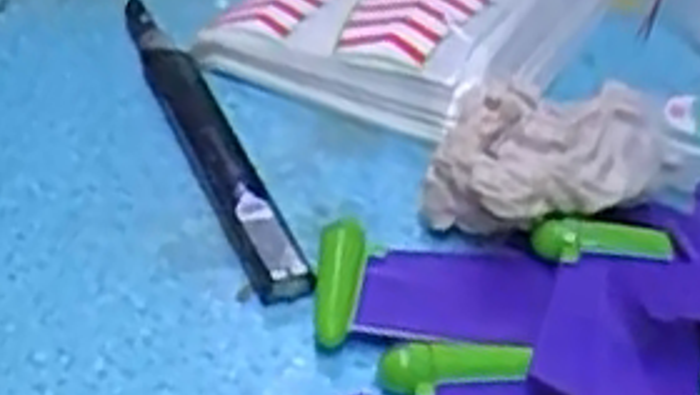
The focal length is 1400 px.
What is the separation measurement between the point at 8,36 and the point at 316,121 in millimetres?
111

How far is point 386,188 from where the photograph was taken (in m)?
0.404

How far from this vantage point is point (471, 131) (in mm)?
382

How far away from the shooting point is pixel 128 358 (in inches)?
13.73

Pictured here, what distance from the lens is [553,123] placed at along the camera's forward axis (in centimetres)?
37.9

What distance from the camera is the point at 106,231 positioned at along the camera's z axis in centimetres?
38.7

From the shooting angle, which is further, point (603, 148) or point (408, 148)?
point (408, 148)

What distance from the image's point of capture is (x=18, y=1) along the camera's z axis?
47.7cm

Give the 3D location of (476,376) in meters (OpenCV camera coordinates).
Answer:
(0.030, 0.043, 0.342)

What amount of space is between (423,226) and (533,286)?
34mm

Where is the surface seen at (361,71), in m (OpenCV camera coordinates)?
(0.003, -0.039, 0.431)

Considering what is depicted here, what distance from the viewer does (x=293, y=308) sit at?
0.364 m

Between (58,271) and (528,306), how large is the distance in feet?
0.407

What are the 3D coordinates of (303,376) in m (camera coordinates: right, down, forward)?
(-0.011, 0.044, 0.347)

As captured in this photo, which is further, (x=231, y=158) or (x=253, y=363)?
(x=231, y=158)

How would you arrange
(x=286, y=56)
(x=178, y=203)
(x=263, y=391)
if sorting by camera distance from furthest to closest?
(x=286, y=56) → (x=178, y=203) → (x=263, y=391)

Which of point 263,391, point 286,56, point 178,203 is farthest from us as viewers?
point 286,56

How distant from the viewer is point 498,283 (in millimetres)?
377

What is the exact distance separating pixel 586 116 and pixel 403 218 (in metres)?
0.057

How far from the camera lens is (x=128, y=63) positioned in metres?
0.442

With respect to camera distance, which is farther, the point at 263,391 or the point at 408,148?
the point at 408,148

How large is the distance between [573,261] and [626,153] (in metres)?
0.031

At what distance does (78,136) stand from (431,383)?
0.475 ft
